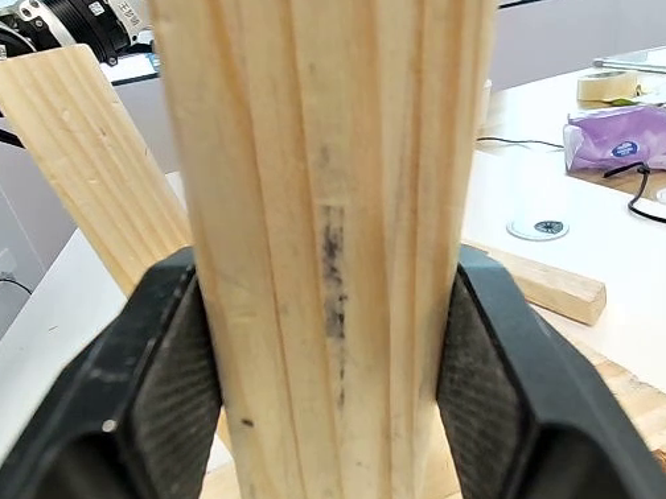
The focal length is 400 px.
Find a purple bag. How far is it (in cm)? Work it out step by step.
Location: (617, 136)
Opposite edges: (621, 107), (622, 165)
Span in pixels = √((622 - 621)² + (165 - 107)²) = 58 px
Actual span ≈ 8.0 cm
Depth = focal length · actual span / span in pixels = 400 · 8.0 / 58 = 55.2 cm
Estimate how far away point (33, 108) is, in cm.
12.6
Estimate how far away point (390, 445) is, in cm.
7.9
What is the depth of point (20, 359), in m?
0.389
